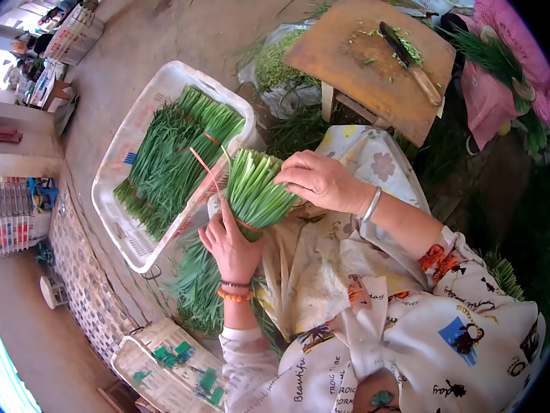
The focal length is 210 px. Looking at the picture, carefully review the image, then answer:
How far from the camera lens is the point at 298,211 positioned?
1.597 feet

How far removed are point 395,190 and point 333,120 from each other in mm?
515

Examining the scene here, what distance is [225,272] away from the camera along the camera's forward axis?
0.327 metres

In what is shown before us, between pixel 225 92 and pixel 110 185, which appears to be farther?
pixel 110 185

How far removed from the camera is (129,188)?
0.782 m

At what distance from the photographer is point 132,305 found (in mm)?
1114

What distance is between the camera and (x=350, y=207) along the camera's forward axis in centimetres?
26.7

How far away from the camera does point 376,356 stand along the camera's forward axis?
14.5cm

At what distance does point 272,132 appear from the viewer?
2.811ft

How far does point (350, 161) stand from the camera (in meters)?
0.459

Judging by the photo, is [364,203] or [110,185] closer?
[364,203]

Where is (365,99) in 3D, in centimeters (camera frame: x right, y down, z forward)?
(20.2, -23.4, 39.0)

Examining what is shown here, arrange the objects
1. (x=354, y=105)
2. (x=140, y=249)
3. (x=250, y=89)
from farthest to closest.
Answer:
(x=250, y=89), (x=140, y=249), (x=354, y=105)

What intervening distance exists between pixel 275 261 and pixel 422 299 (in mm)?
303

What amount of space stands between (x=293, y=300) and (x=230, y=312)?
0.123 meters

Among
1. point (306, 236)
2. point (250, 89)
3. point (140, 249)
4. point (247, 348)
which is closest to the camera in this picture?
point (247, 348)

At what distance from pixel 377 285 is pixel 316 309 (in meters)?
0.112

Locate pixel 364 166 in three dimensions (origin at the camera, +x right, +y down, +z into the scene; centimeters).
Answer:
(20.4, -8.9, 44.3)

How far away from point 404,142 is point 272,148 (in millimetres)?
544

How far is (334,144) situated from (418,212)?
43.0cm

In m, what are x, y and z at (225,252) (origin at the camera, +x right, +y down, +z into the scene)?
(-0.079, 0.074, 0.328)

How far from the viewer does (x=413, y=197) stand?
35.1 cm

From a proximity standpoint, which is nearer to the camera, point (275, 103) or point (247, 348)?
point (247, 348)
